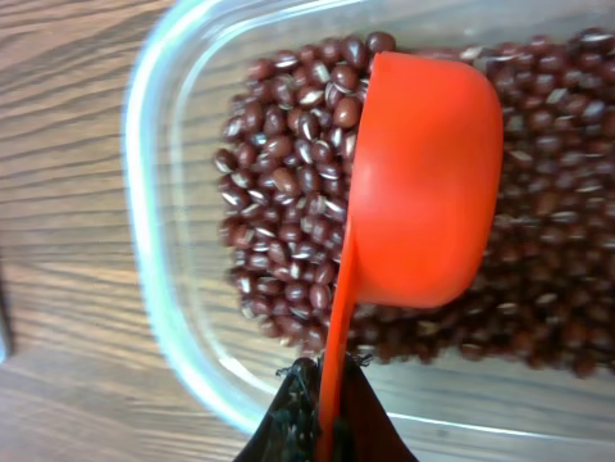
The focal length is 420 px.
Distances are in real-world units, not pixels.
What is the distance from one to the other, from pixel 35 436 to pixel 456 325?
28.5 cm

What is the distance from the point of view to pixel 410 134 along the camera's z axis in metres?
0.089

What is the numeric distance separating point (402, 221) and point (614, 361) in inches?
2.81

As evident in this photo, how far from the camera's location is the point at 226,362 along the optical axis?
0.204 meters

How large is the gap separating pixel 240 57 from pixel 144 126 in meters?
0.057

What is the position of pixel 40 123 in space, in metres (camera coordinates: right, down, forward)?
(-0.136, -0.055, 0.221)

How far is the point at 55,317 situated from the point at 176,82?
0.155 meters

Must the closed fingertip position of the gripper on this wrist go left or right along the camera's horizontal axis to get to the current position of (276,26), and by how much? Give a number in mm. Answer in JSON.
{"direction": "left", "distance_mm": 19}

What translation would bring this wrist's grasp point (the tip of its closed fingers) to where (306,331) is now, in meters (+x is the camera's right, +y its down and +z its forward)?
(-0.006, -0.004, 0.033)

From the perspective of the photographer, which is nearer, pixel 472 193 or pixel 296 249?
pixel 472 193

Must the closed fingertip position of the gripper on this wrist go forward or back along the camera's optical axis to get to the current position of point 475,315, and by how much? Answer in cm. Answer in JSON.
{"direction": "forward", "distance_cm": 2.2}

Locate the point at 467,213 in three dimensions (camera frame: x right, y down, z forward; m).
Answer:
(0.035, -0.004, 0.088)

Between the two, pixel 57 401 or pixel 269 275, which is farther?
pixel 57 401

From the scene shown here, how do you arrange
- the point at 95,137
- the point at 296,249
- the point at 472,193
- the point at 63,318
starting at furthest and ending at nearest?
the point at 63,318 → the point at 95,137 → the point at 296,249 → the point at 472,193

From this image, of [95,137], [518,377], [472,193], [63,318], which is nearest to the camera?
[472,193]

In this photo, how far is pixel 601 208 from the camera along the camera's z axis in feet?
0.346

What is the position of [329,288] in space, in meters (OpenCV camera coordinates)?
(0.007, 0.017, 0.124)

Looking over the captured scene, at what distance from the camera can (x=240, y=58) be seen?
0.562 ft

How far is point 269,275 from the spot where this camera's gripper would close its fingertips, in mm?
46

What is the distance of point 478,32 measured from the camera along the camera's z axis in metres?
0.137

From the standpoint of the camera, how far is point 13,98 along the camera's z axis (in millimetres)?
225

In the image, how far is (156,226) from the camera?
0.201 metres

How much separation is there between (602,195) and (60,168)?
23.7 centimetres

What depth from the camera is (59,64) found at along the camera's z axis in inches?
8.21

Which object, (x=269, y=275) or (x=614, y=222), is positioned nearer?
(x=614, y=222)

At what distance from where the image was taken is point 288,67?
0.125 m

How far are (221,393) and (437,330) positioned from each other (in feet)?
0.426
